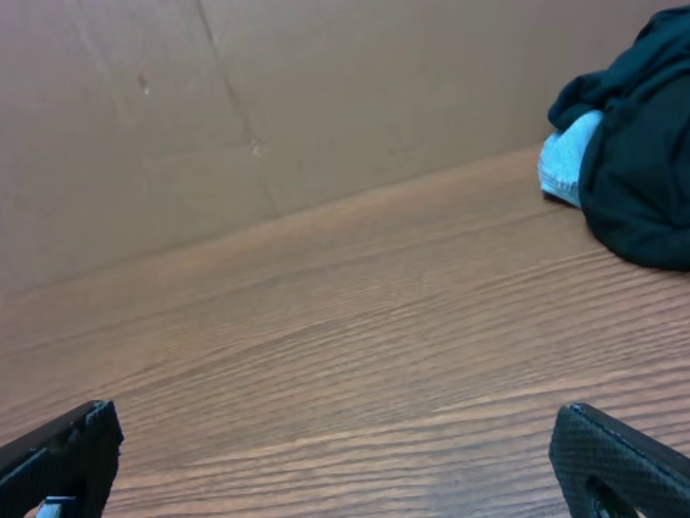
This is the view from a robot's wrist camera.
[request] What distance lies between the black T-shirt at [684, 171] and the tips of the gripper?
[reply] 0.362 m, roughly.
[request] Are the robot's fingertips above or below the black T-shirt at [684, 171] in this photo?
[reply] The robot's fingertips appear below the black T-shirt at [684, 171] in the photo.
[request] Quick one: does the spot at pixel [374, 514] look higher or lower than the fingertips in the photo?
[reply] The spot at pixel [374, 514] is lower in the photo.
